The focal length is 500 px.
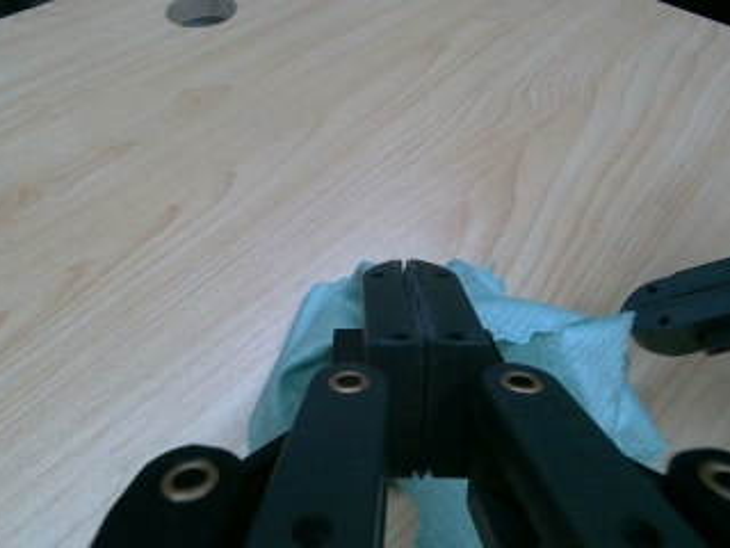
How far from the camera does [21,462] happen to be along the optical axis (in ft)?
0.548

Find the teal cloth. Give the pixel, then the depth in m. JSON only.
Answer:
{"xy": [566, 352], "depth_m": 0.101}

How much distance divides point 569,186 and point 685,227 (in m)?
0.057

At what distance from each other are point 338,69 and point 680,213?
8.23 inches

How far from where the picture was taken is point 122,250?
0.222 m

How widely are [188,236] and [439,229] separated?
117 mm

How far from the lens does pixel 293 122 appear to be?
0.914 ft

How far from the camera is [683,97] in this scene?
0.302 meters

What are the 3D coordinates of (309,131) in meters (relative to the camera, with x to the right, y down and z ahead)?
(-0.031, -0.079, 0.274)

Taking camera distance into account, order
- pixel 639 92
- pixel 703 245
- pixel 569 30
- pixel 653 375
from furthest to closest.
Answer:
pixel 569 30 → pixel 639 92 → pixel 703 245 → pixel 653 375

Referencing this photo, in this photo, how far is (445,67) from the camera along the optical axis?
0.315m

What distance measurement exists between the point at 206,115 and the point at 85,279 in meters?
0.119

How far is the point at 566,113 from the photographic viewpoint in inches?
11.40

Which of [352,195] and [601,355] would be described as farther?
[352,195]

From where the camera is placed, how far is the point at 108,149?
0.262 m

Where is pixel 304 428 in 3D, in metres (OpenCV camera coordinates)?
(-0.008, 0.019, 0.061)

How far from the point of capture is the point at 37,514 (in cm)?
15.8
